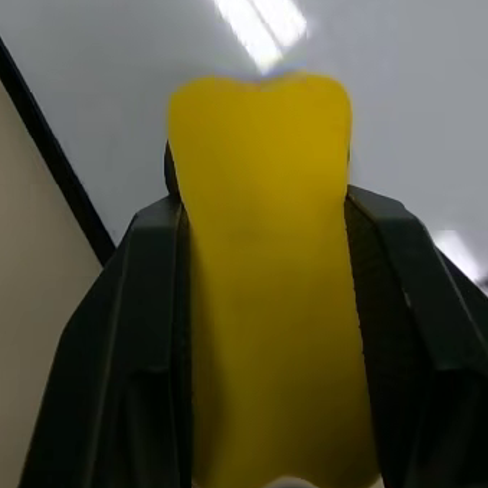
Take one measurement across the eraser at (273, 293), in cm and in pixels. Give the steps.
True span ≈ 6.0 cm
Edge pixels: (257, 84), (287, 476)
Span in pixels = √((287 − 257)² + (476 − 84)²) = 393 px
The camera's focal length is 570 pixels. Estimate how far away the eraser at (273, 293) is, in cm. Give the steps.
Distance from the camera = focal length × true span / span in pixels = 570 × 6.0 / 393 = 8.7 cm
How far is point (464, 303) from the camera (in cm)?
6.8
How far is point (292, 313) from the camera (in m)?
0.085
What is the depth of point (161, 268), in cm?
7.3
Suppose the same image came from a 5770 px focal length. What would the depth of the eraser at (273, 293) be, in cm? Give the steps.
Distance from the camera = focal length × true span / span in pixels = 5770 × 6.0 / 393 = 88.1 cm
